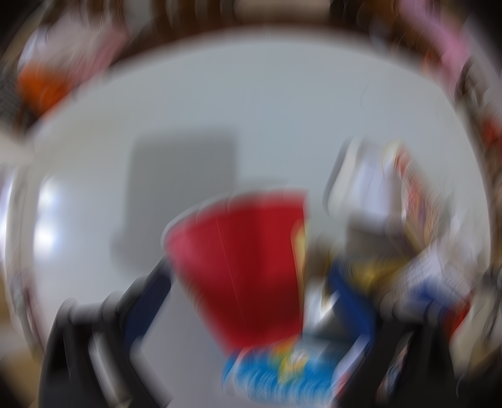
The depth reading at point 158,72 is 16.6 centimeters.
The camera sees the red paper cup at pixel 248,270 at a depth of 8.9 centimeters.
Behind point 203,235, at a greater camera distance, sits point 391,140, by 4.3 centimeters.
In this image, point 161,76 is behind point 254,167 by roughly 2.2 centimeters.
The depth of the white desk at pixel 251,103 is 15.1 centimeters.
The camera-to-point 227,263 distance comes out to 9.1 centimeters.
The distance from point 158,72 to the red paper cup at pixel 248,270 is 23.4 centimeters.
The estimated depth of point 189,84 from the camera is 15.9 centimeters.
